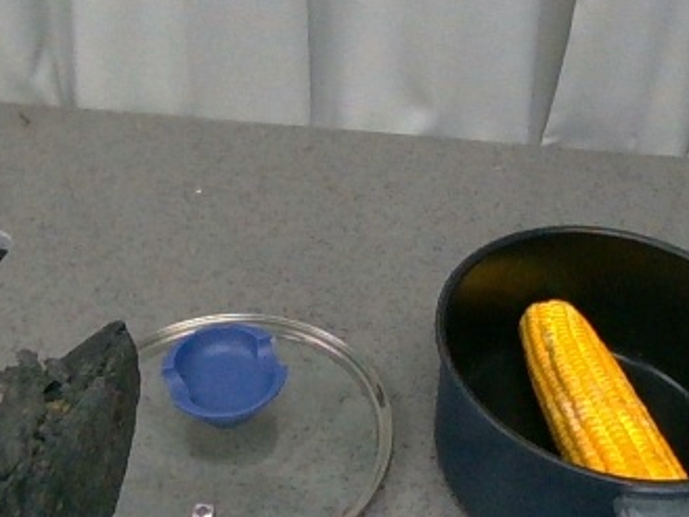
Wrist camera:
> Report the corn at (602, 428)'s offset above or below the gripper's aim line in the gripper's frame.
0.215 metres down
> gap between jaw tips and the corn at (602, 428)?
0.305 metres
